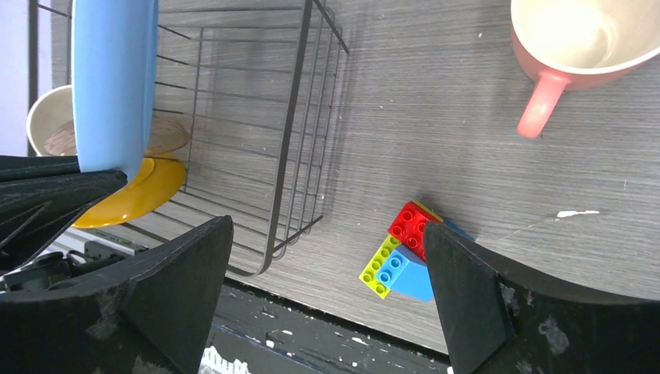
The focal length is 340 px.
Prompt: Is the salmon mug seen at (585, 40) within a radius of 41 cm around the gripper fingertips? (Y/N)
Response: Y

Prompt: Along the approach direction, how far must the gripper still advance to reach the brown translucent textured plate seen at (168, 135)? Roughly is fine.
Response: 25 cm along the approach axis.

Prompt: How far to the left or right of where the gripper is pointing is the pink handle seen at (551, 85)? Roughly is fine.
Response: 13 cm right, approximately.

Prompt: Sideways adjustment for the brown translucent textured plate seen at (168, 135)? Roughly is fine.
Response: Should be 21 cm left.

Prompt: How far in front of the tool tip does the pink handle seen at (551, 85) sit along the tool axis, ignoring sideways offset? Roughly is fine.
Response: About 8 cm, forward only.

